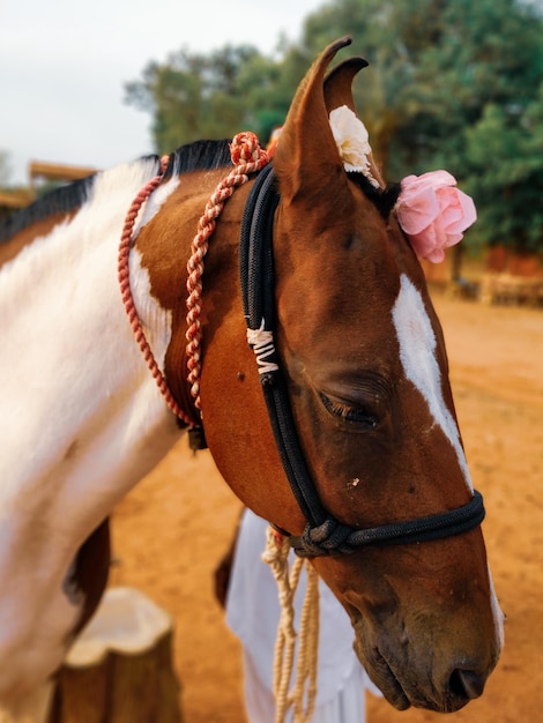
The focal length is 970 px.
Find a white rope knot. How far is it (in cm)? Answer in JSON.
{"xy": [262, 348], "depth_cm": 98.8}
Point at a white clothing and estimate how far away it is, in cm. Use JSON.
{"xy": [263, 631], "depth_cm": 159.1}
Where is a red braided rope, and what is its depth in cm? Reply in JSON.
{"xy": [199, 250], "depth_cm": 103.3}
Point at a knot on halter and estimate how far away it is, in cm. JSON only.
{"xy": [322, 539], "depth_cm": 99.6}
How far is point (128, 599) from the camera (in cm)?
203.0
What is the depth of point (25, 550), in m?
1.21
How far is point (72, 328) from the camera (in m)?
1.14
